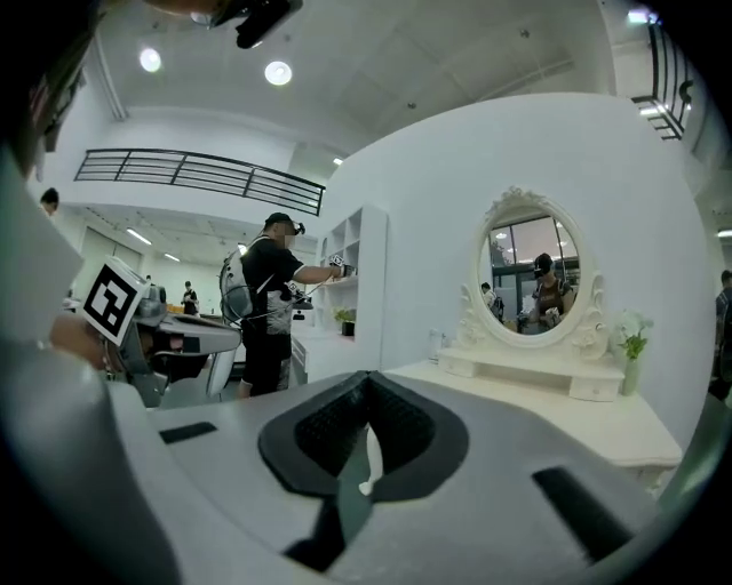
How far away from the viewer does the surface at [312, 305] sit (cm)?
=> 241.4
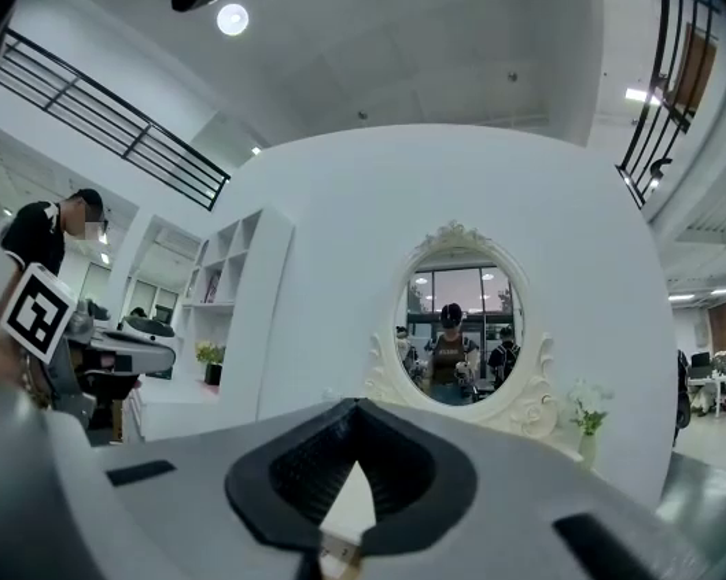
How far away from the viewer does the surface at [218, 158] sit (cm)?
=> 331.2
